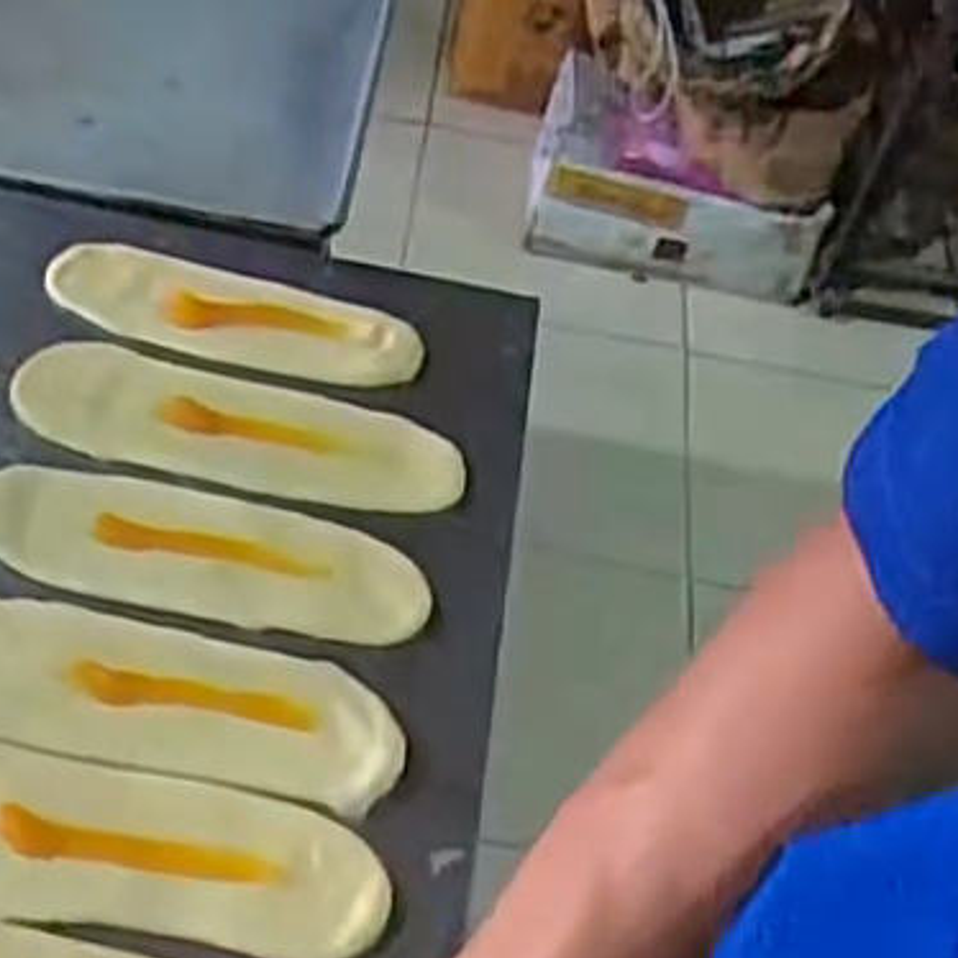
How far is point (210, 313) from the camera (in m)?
0.725
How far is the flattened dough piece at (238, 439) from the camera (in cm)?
68.6
